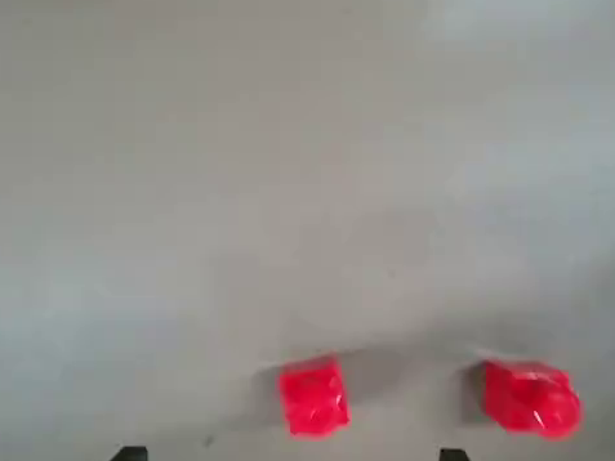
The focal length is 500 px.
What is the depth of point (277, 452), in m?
0.303
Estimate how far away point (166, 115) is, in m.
0.290
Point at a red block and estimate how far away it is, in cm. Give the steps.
Position in the image: (313, 393)
Opposite edges: (284, 405), (344, 392)
Apparent span = sqrt((344 - 284)**2 + (405 - 392)**2) = 61 px
Actual span ~ 3.3 cm
Depth = focal length * actual span / apparent span = 500 * 3.3 / 61 = 27.0 cm
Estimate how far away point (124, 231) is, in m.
0.292
